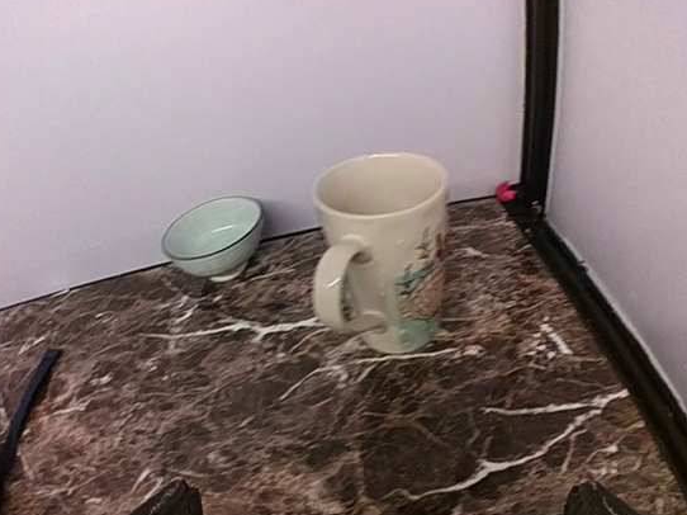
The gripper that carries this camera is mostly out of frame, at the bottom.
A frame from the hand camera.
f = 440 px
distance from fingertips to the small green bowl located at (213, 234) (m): 0.42
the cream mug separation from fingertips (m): 0.19
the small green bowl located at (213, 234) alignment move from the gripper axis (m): left: 0.19 and down: 0.05
